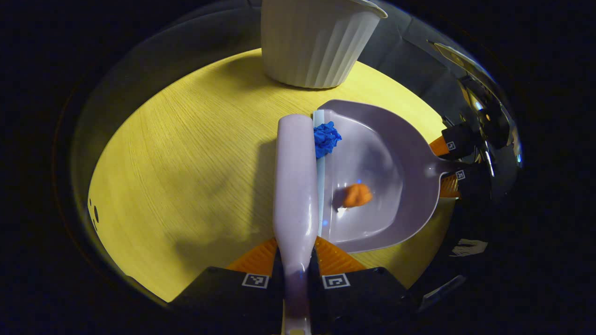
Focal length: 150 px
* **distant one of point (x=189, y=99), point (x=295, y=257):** point (x=189, y=99)
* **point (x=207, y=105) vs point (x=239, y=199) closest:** point (x=239, y=199)
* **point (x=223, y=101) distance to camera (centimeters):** 19.7
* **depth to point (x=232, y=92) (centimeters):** 20.7
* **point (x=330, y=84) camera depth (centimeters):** 21.1
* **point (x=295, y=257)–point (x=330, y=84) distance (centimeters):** 26.9
